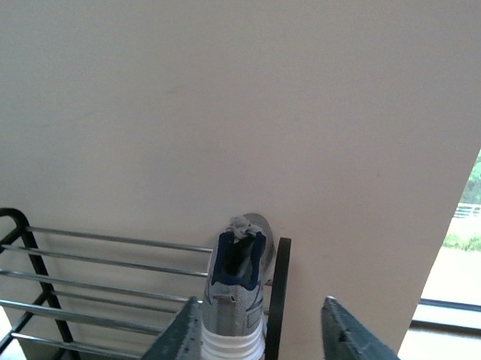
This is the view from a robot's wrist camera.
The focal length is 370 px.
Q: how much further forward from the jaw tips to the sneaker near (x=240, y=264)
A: roughly 30.0 cm
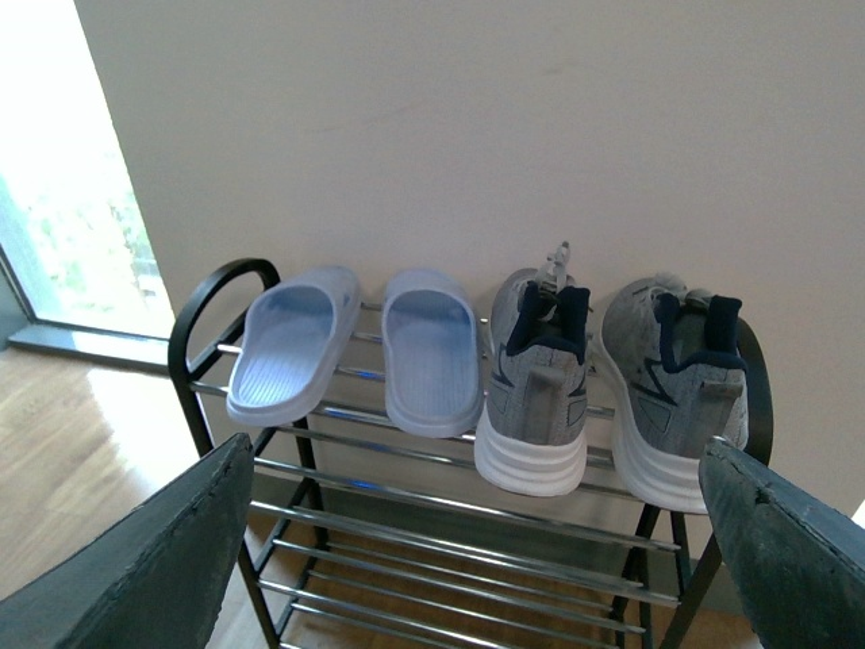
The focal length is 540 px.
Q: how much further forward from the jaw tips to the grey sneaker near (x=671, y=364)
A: roughly 21.5 cm
